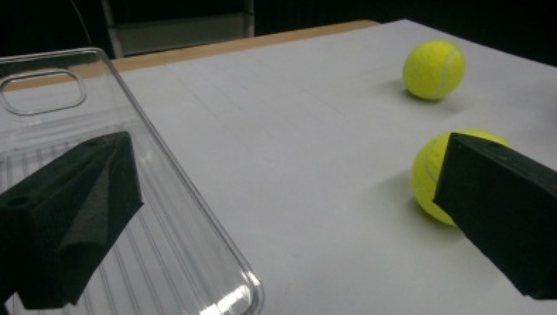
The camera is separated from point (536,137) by 31.3 cm.
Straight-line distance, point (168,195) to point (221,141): 7.6 cm.
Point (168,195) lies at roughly 22.2 cm from the camera.
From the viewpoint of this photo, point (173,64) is 41.1 cm away.
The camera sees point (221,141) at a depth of 27.9 cm.
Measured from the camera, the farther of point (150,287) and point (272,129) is point (272,129).
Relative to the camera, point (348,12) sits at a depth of 108.2 cm.
